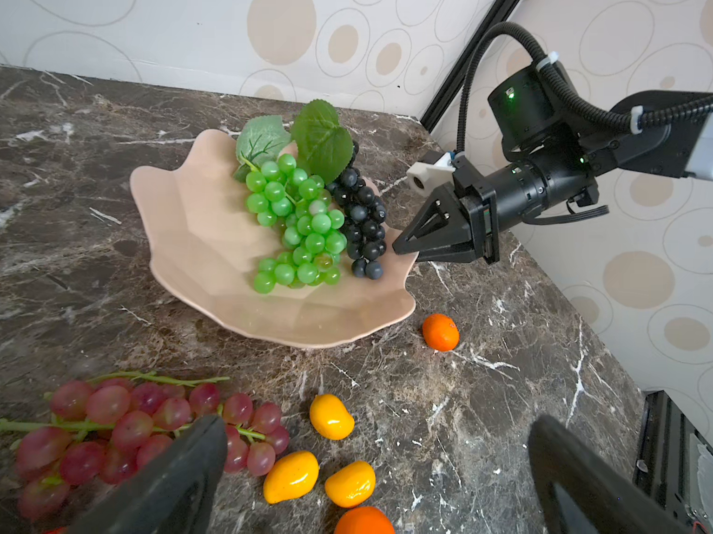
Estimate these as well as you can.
Input: Say whether the fruit bowl at pixel 208,240 is less than 10 centimeters from the pincer tips.
Output: no
